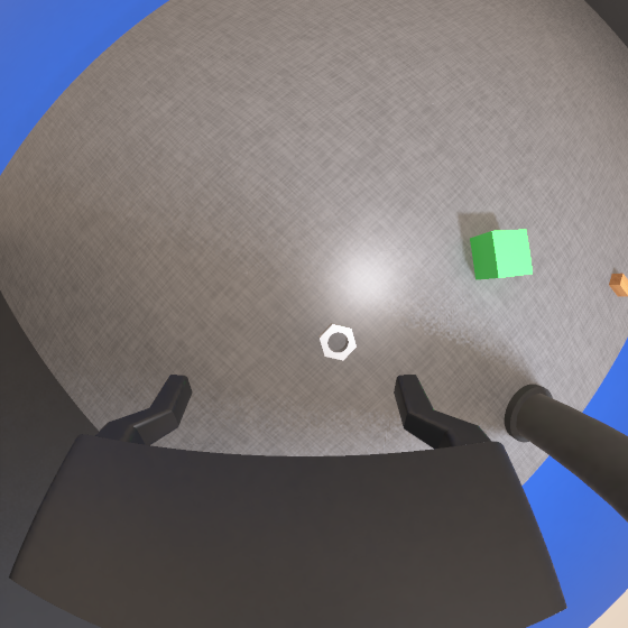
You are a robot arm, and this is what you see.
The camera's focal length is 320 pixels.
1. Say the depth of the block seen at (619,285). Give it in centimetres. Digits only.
37.8
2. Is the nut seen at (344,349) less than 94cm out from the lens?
Yes
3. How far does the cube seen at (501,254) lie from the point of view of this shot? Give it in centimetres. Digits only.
33.6
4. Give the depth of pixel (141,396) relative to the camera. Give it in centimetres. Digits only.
38.8
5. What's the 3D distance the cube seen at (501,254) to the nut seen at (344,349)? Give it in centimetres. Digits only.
22.3
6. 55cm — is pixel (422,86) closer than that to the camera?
Yes
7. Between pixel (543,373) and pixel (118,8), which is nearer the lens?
pixel (543,373)
